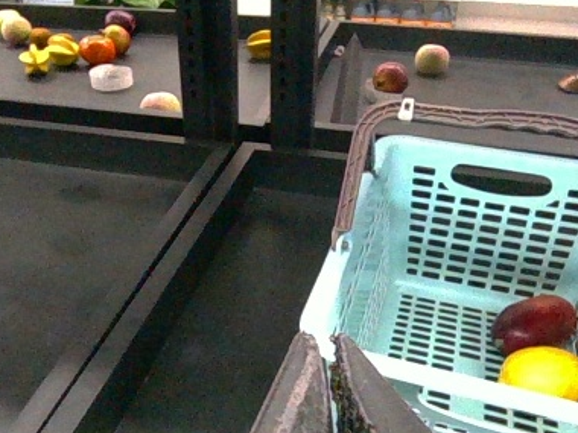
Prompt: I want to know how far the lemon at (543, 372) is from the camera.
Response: About 57.6 cm.

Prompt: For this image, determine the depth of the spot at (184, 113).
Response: About 97.5 cm.

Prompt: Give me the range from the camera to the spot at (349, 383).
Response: About 8.6 cm.

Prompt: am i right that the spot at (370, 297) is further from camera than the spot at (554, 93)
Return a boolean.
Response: False

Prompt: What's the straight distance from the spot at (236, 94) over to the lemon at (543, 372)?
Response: About 62.7 cm.

